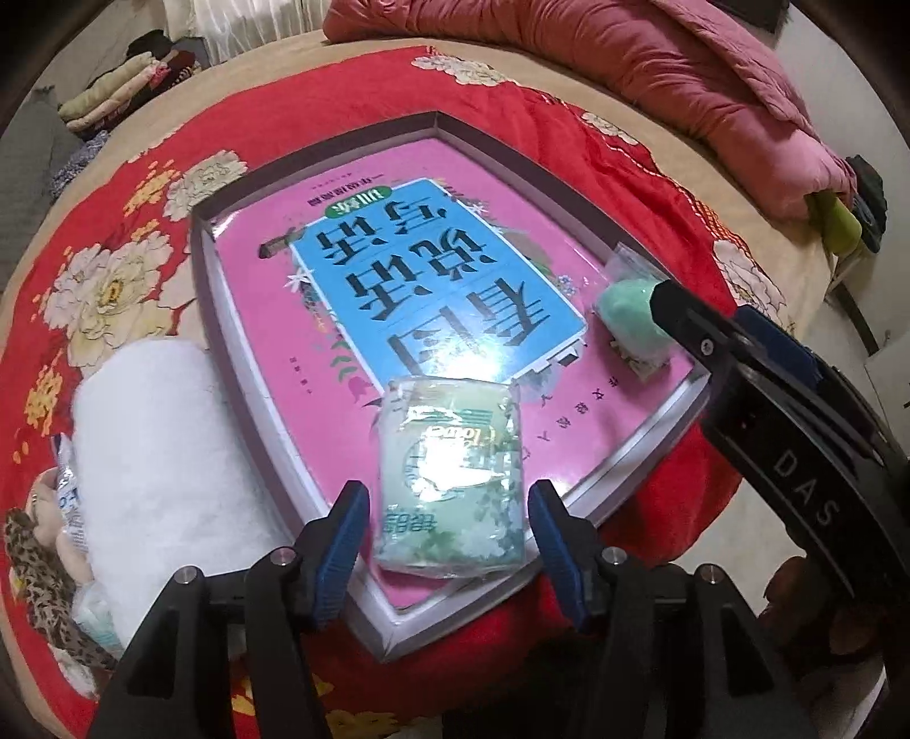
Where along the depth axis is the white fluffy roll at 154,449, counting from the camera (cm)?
It's about 8.5 cm away.
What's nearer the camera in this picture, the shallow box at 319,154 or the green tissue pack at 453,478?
The green tissue pack is closer.
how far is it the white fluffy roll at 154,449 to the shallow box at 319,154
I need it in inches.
They're about 9.9 in apart.
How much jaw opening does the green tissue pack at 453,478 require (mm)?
Just about 52 mm.
